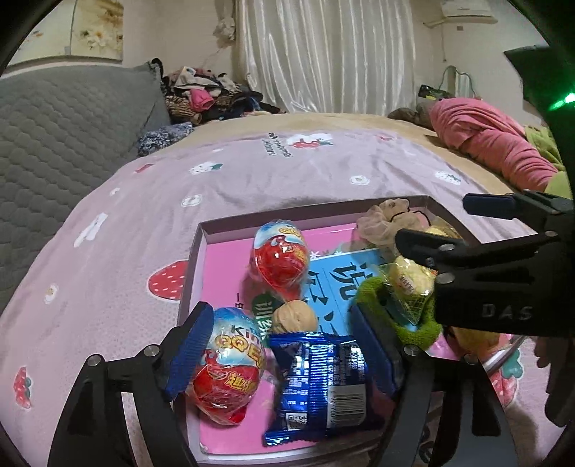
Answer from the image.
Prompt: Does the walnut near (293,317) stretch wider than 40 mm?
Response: no

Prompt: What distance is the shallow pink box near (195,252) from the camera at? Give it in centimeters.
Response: about 20.6 cm

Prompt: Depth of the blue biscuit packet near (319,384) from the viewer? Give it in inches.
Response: about 4.1 in

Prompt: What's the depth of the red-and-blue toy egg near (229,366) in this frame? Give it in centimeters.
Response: about 10.0 cm

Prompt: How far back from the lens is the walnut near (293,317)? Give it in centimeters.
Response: about 14.4 cm

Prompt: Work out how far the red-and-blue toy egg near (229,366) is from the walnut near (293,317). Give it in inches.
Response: about 2.3 in

